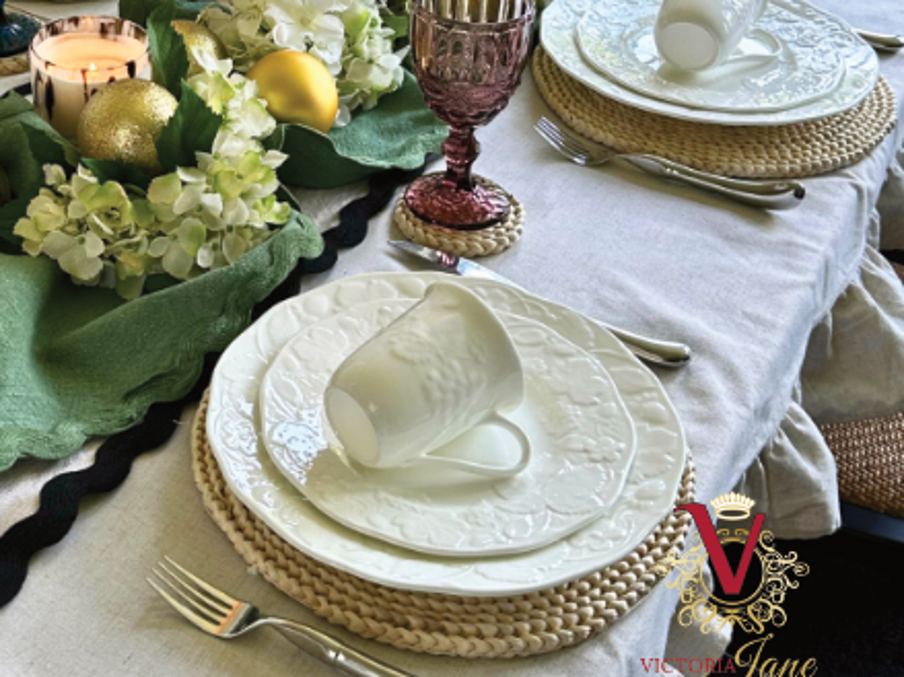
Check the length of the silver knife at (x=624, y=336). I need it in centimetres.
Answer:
21.5 cm
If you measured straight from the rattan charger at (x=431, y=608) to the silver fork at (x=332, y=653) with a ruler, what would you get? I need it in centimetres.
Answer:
6.5 cm
